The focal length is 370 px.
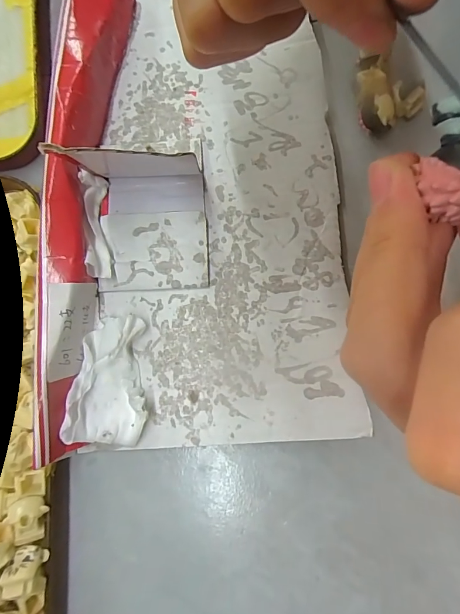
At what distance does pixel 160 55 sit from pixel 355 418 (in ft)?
0.677

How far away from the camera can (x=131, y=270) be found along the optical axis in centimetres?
17.0

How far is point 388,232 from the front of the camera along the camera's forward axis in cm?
8.5

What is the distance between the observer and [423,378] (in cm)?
7.1

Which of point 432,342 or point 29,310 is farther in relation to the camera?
point 29,310

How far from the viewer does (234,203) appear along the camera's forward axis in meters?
0.178

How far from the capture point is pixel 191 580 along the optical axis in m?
0.163

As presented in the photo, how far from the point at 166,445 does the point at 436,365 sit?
0.126m

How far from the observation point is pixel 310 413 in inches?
6.46

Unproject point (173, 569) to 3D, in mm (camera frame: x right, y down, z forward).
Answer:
(-24, 110, 164)

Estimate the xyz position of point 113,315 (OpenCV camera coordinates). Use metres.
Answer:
(-0.055, 0.004, 0.173)

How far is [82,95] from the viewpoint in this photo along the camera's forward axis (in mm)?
162

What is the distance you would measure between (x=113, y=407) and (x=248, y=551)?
0.082 meters

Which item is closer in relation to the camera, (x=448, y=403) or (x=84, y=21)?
(x=448, y=403)

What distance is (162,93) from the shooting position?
0.186m

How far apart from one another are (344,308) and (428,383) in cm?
10.2

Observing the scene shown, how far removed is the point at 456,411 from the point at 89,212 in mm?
159

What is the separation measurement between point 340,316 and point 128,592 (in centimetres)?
14.9

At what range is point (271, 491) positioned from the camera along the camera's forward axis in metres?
0.164

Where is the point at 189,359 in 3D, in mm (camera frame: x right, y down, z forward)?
(-19, 23, 171)
